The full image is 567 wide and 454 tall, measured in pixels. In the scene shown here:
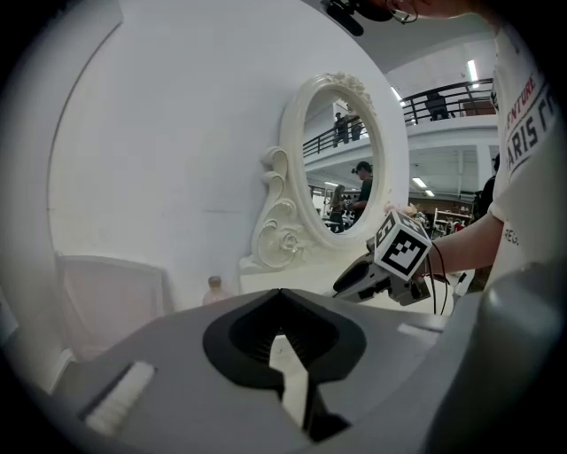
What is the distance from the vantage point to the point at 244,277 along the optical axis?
1.052 ft

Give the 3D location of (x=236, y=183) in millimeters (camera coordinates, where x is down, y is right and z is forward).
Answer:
(-102, -113, 320)

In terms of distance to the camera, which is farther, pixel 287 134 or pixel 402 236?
pixel 287 134

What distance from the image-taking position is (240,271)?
331mm

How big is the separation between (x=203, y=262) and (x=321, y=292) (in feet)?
0.992

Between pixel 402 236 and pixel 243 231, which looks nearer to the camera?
pixel 402 236

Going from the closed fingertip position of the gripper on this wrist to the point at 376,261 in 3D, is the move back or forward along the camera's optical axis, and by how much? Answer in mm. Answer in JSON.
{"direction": "forward", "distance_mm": 54}

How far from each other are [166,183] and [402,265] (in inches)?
18.85

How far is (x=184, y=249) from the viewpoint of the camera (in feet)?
0.955

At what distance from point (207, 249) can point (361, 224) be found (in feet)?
1.900

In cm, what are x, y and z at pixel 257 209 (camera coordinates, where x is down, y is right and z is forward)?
(-3.9, -6.3, 35.0)

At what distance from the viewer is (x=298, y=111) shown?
294 millimetres

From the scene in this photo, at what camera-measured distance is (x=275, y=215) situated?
13.09 inches

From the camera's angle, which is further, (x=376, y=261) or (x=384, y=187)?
(x=384, y=187)

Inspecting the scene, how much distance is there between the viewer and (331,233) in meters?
0.418

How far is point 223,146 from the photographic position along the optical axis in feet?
0.955

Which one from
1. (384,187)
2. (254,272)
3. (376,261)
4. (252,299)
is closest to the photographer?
(252,299)

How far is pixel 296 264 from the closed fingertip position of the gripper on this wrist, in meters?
0.291

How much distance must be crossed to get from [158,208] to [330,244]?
49.9cm

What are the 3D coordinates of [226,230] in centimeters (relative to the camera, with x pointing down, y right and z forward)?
(1.7, -14.0, 32.8)

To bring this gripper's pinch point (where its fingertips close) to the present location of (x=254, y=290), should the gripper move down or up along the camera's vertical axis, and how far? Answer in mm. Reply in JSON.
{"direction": "down", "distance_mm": 93}

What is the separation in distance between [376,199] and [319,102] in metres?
0.468

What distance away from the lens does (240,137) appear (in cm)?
30.2

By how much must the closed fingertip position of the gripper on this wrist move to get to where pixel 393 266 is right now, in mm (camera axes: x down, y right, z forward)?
(6, 151, 41)

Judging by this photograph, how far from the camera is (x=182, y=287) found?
296 millimetres

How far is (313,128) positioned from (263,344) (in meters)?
0.512

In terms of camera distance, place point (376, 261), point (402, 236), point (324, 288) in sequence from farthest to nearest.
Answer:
point (324, 288) → point (376, 261) → point (402, 236)
